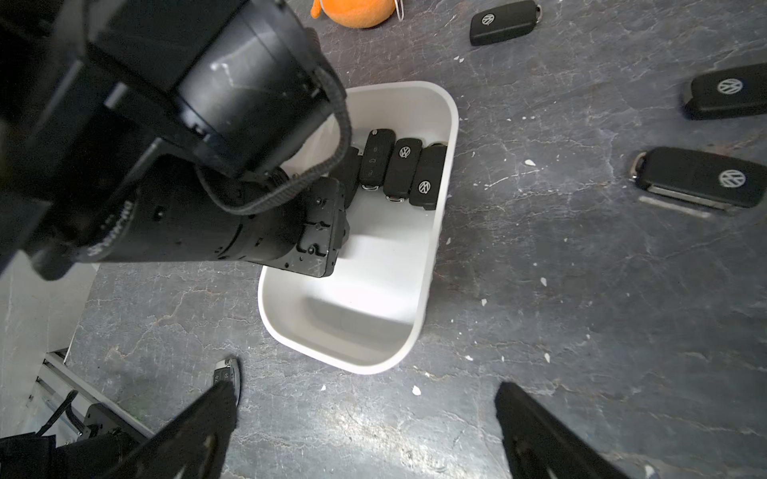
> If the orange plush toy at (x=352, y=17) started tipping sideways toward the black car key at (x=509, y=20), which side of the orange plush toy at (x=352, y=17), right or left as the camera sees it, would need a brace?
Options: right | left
right
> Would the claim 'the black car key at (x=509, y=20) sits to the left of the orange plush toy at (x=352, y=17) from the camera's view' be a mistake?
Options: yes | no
yes
